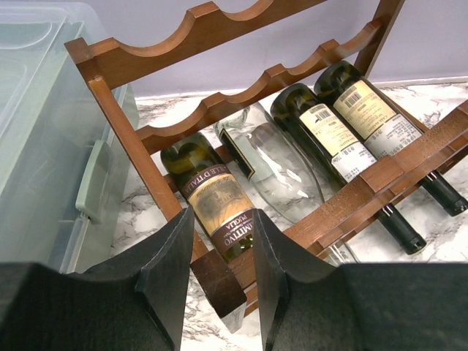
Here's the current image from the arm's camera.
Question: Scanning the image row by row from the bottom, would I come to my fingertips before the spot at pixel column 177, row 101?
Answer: yes

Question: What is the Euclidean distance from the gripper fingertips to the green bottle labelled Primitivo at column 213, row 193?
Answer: 0.211 metres

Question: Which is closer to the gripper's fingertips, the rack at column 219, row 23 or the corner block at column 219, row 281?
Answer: the corner block

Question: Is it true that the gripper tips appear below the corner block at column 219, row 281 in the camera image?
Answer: no

